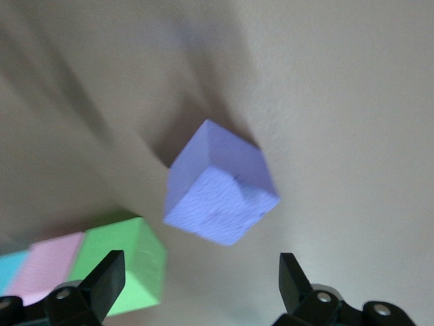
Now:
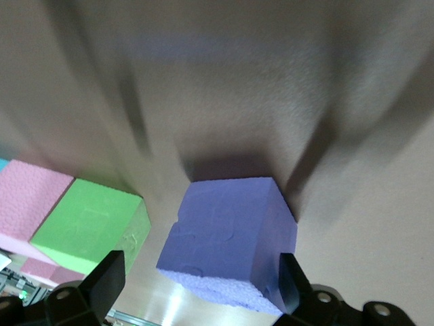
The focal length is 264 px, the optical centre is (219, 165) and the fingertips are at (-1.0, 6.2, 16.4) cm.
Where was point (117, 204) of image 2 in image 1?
[122, 230]
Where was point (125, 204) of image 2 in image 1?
[129, 227]
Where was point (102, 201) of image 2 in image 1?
[109, 234]
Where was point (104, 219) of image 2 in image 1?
[116, 245]
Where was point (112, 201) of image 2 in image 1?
[117, 230]
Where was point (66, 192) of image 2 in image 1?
[81, 242]
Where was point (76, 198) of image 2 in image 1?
[90, 242]
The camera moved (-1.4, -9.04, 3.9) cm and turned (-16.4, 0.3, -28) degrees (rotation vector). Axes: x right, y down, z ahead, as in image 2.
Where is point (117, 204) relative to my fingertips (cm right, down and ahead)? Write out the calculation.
Match in image 1: (122, 230)
Lens distortion: small
Without the rotation = (122, 230) rotated by (16.4, -0.3, 28) degrees = (120, 103)
Disparity in y = 103 - 204 = -101 px
Pixels from centre = 103 - 165 = -62 px
Depth = (focal length * move down - pixels from centre * move ahead) / disparity = (264 * (-9.04) - (-62) * 3.9) / (-101) = (-2386.56 - (-241.8)) / (-101) = -2144.76 / (-101) = 21.2 cm
Right of the camera = (x - centre x) * depth / focal length = (117 - 219) * 21.2 / 264 = -8.2 cm
Down from the camera = (y - centre y) * depth / focal length = (204 - 165) * 21.2 / 264 = 3.1 cm
Offset = (right, down, depth) - fingertips = (-8.2, 3.1, 21.2) - (-1.0, 6.2, 16.4) = (-7.2, -3.1, 4.8) cm
Between the fingers? no
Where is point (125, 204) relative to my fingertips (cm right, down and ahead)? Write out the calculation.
Match in image 1: (129, 227)
Lens distortion: small
Without the rotation = (129, 227) rotated by (16.4, -0.3, 28) degrees = (127, 104)
Disparity in y = 104 - 204 = -100 px
Pixels from centre = 104 - 165 = -61 px
Depth = (focal length * move down - pixels from centre * move ahead) / disparity = (264 * (-9.04) - (-61) * 3.9) / (-100) = (-2386.56 - (-237.9)) / (-100) = -2148.66 / (-100) = 21.5 cm
Right of the camera = (x - centre x) * depth / focal length = (125 - 219) * 21.5 / 264 = -7.7 cm
Down from the camera = (y - centre y) * depth / focal length = (204 - 165) * 21.5 / 264 = 3.2 cm
Offset = (right, down, depth) - fingertips = (-7.7, 3.2, 21.5) - (-1.0, 6.2, 16.4) = (-6.7, -3.0, 5.1) cm
Between the fingers? no
